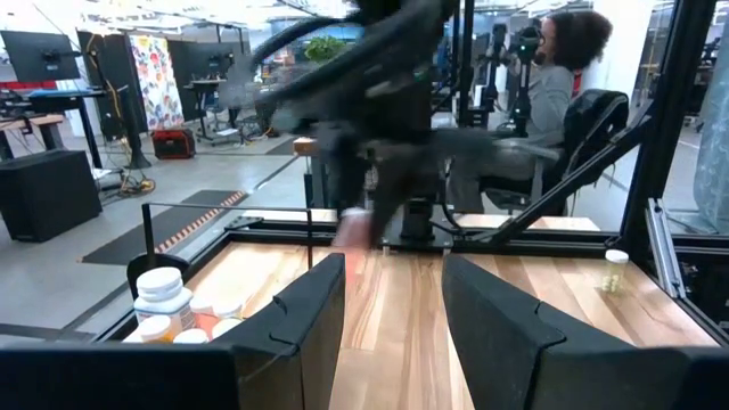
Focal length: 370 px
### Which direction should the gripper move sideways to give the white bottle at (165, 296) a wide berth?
right

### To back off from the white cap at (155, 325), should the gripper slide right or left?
right

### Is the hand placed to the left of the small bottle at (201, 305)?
no

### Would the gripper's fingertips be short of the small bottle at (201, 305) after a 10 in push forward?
no

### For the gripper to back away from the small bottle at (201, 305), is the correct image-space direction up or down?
up

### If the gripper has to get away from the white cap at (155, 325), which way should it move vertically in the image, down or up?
up

